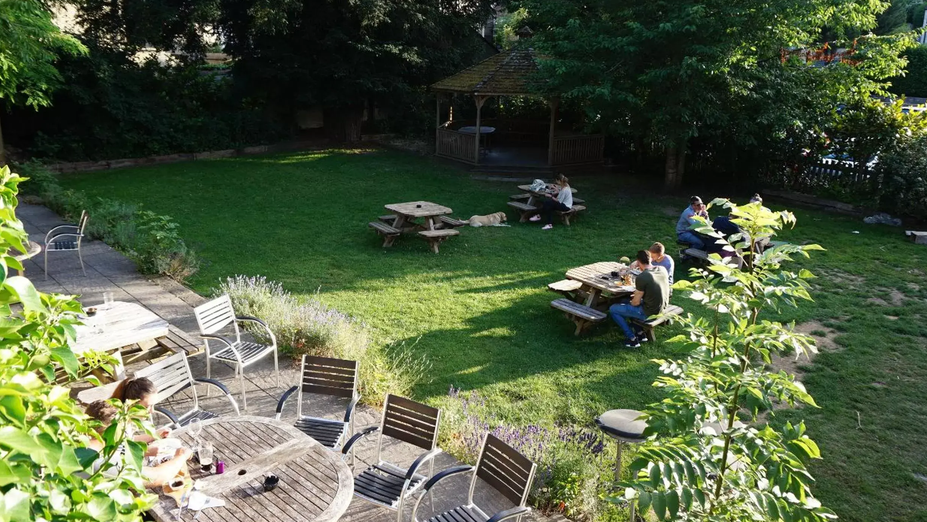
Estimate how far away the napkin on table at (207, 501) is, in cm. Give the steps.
Endpoints: (189, 493), (224, 505)
True span ≈ 23.4 cm
Span in the image = √((224 - 189)² + (505 - 493)²) = 37 px
Focal length ≈ 660 px
Distance = focal length × true span / span in the image = 660 × 23.4 / 37 = 417.4 cm
